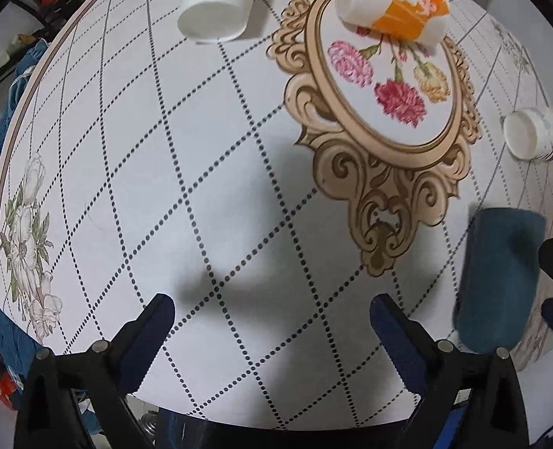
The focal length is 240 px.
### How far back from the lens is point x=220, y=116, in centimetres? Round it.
The camera is 15 centimetres from point x=220, y=116.

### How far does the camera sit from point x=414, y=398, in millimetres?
It's 142 millimetres away.

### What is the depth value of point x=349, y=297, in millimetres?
Close to 145 millimetres.

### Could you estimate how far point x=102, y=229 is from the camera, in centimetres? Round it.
Close to 14 centimetres.

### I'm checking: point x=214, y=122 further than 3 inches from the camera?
Yes

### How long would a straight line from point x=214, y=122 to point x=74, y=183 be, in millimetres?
About 126 millimetres apart.

